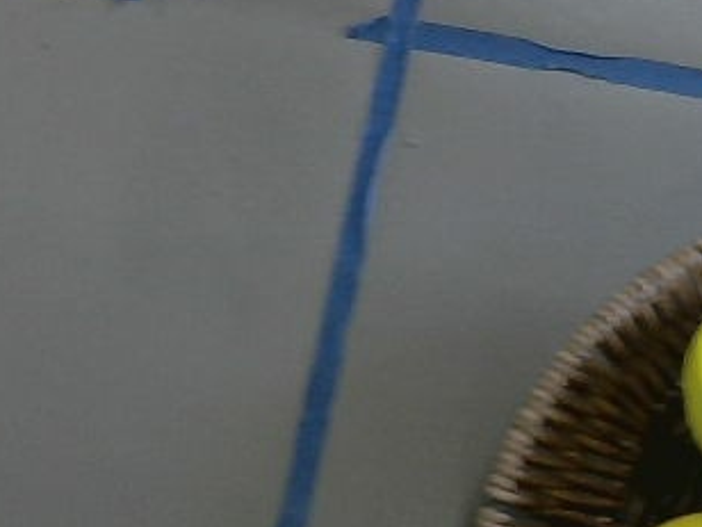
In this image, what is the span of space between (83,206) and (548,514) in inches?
7.17

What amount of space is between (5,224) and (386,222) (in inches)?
5.07

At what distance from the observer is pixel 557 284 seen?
0.345 m

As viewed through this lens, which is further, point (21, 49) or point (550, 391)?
point (21, 49)

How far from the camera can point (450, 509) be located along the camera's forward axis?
1.119 feet

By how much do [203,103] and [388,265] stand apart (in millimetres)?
84

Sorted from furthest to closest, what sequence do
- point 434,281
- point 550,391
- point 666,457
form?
point 434,281 > point 666,457 > point 550,391

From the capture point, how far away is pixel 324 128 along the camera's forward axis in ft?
1.168

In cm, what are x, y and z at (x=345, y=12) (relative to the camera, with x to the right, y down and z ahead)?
(-0.2, -8.6, 35.9)

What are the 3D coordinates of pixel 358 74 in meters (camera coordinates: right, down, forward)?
(0.003, -0.064, 0.357)

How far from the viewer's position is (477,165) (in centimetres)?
35.0

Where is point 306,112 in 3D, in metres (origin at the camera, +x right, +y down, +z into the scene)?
(-0.015, -0.051, 0.357)

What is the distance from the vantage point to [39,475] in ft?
1.164

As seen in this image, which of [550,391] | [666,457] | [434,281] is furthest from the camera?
[434,281]

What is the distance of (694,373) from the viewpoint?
0.293m

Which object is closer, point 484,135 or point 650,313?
point 650,313

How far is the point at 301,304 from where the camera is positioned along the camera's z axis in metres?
0.352

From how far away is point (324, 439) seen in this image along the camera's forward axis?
1.139 ft

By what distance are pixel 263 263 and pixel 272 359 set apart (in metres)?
0.032

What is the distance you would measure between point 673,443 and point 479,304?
75 mm

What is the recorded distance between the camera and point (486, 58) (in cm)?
35.4

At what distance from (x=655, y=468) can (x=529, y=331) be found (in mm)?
58
